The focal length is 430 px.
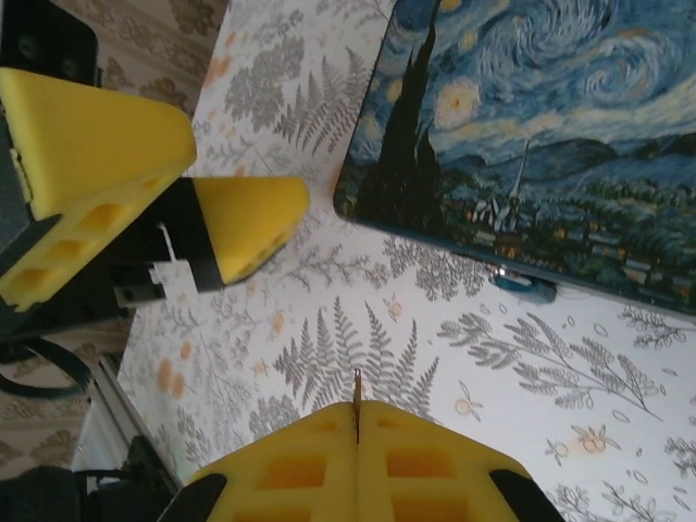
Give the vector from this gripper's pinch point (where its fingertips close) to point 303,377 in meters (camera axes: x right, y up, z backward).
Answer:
(-0.037, -0.054, -0.231)

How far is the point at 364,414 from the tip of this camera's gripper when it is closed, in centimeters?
1.2

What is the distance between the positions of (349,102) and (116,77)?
43.1cm

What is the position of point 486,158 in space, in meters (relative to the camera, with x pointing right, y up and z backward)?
(0.053, 0.040, -0.165)

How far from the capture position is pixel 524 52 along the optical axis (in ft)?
0.532

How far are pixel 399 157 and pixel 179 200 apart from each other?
111mm

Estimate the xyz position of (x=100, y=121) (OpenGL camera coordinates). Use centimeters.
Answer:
(-5.7, 3.2, -9.6)

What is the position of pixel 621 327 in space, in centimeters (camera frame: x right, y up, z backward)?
(12.0, -3.0, -18.6)

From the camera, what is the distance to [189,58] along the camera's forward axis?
0.653m

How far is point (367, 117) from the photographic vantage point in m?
0.220

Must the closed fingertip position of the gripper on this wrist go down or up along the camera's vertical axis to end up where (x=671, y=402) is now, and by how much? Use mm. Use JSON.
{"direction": "down", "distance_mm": 22}

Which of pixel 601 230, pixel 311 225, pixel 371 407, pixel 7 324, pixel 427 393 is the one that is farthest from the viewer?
pixel 311 225

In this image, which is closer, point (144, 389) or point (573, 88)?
point (573, 88)

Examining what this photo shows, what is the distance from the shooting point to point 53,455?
2.126 feet

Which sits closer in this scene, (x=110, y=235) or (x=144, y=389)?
(x=110, y=235)

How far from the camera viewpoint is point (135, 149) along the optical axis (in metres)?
0.099

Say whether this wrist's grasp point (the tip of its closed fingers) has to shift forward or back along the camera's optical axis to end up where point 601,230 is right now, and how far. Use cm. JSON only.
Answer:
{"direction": "forward", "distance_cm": 3.8}

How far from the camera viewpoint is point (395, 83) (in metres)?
0.210

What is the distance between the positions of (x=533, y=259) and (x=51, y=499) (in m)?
0.422

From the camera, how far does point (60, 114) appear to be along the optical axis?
0.092 metres

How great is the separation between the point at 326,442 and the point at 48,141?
0.084 metres

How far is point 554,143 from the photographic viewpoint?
14.7cm

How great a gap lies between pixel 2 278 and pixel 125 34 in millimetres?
639

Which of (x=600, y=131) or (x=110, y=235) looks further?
(x=600, y=131)

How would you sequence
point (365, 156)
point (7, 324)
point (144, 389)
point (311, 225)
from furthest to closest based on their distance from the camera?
point (144, 389) → point (311, 225) → point (365, 156) → point (7, 324)

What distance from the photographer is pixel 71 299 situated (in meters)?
0.151

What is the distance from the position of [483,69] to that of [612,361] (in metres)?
0.139
